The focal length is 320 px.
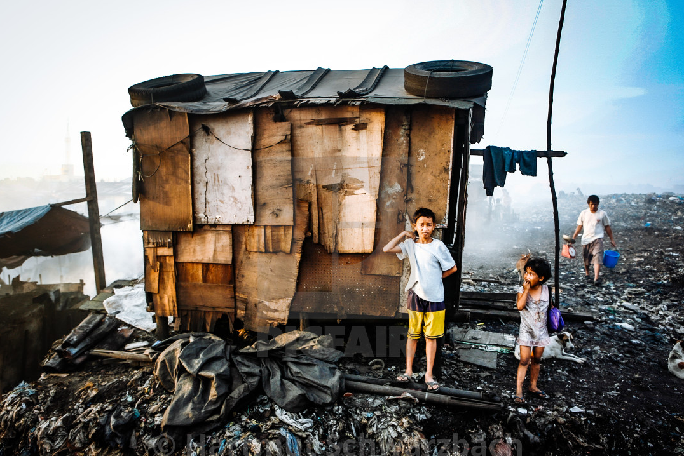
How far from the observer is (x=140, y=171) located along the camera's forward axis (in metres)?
4.24

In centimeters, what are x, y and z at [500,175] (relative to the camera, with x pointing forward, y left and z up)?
(445, -218, 72)

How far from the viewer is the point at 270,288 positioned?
13.5 ft

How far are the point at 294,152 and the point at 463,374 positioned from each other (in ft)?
10.7

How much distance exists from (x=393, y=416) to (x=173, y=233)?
343 cm

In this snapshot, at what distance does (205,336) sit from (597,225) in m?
7.03

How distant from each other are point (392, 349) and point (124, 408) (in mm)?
3047

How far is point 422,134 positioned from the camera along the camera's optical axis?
145 inches

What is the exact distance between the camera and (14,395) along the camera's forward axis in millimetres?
3783

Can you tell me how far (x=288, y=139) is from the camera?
380 centimetres

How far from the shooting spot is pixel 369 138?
3.68m

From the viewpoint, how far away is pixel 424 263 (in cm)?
326

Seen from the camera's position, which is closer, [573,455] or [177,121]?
[573,455]

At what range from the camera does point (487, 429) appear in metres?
2.90

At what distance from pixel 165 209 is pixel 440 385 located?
155 inches

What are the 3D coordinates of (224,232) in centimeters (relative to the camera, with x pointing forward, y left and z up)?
(412, 152, -6)

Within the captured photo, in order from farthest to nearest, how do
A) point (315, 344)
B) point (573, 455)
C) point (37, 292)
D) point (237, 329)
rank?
1. point (37, 292)
2. point (237, 329)
3. point (315, 344)
4. point (573, 455)

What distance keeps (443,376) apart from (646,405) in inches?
72.8

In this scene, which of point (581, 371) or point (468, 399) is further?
point (581, 371)

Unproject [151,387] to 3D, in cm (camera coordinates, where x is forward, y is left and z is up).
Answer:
(356, 213, -178)

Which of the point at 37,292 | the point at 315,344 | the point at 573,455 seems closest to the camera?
the point at 573,455

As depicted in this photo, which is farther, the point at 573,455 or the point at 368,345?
the point at 368,345

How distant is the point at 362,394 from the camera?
338 centimetres
